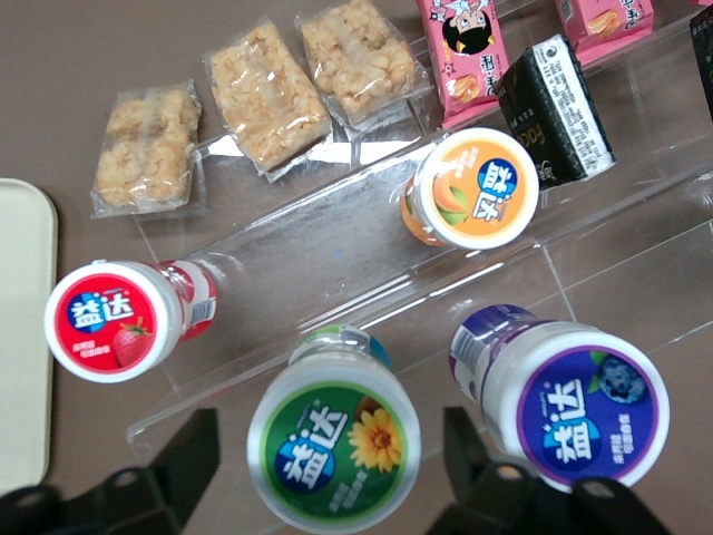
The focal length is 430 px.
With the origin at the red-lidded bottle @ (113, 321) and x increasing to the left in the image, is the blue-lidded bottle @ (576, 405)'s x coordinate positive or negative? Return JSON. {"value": "negative"}
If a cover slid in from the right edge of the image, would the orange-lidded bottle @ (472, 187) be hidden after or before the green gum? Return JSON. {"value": "before"}
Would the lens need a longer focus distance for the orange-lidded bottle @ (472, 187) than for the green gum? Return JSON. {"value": "yes"}
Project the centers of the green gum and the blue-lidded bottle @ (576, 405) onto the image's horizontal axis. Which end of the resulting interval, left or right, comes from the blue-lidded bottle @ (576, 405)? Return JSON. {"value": "right"}
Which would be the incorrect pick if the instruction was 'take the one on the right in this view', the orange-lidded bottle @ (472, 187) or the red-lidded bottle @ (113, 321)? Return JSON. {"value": "the red-lidded bottle"}
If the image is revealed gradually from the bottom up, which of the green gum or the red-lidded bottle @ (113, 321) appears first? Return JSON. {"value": "the green gum"}
